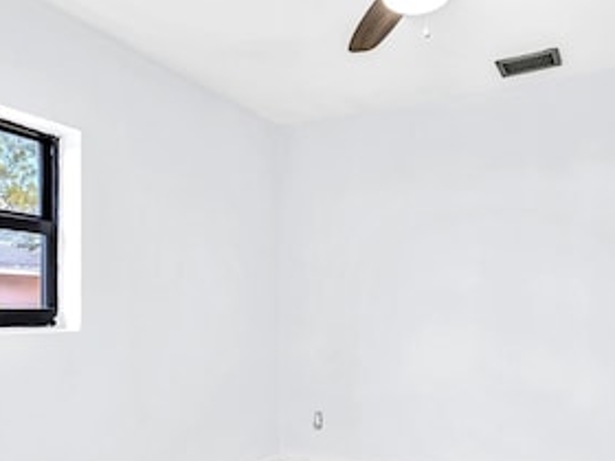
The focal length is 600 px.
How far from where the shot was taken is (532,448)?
3.31 metres

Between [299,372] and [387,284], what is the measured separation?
88 centimetres

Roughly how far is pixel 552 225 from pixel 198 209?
6.62ft

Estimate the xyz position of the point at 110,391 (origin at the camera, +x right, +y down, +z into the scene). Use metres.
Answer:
(-0.94, 0.78, 2.79)

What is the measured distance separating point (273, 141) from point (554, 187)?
189 cm

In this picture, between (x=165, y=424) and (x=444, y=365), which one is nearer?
(x=165, y=424)

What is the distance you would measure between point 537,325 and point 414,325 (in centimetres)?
74

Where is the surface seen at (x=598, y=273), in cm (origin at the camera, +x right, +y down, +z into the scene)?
(160, 25, 330)

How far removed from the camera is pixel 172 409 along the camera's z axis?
3138 millimetres

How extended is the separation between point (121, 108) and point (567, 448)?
2.99 meters

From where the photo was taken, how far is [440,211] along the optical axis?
3.79m

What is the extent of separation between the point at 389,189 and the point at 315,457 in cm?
187

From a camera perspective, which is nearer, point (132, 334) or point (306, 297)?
point (132, 334)

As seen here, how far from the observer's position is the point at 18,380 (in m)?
2.38

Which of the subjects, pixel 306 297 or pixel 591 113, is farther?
pixel 306 297

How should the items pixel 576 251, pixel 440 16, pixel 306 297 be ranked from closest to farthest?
pixel 440 16, pixel 576 251, pixel 306 297

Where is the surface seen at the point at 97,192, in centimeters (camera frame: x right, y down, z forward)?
(-98, -16, 286)

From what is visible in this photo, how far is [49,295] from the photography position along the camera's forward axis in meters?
2.70

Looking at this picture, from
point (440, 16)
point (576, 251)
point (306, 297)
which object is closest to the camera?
point (440, 16)

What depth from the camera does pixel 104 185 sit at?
2899mm

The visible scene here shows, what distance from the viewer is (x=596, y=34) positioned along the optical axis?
3.02m

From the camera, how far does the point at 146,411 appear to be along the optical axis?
2969 mm

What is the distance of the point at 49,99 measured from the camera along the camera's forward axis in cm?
267
